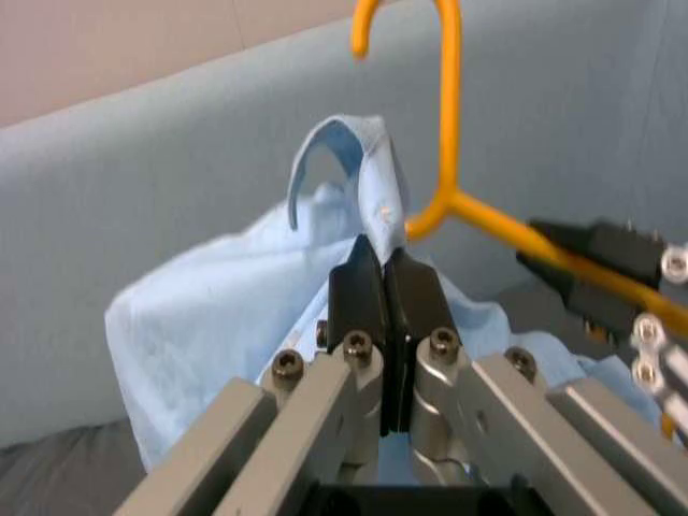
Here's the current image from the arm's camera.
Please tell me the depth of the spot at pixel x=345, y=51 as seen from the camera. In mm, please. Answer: roughly 477 mm
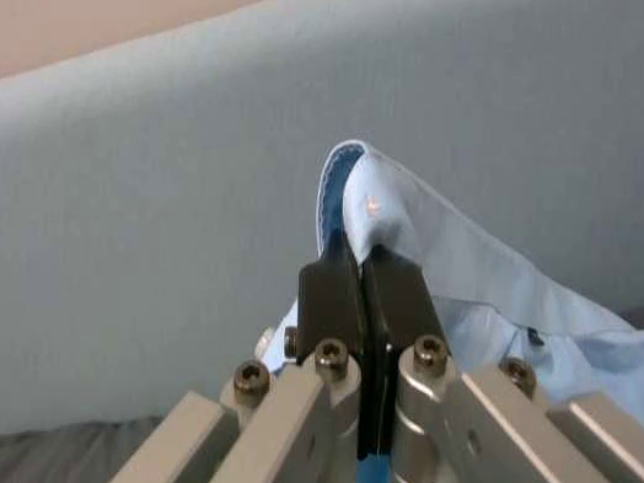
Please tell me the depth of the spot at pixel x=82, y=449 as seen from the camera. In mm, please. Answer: roughly 557 mm
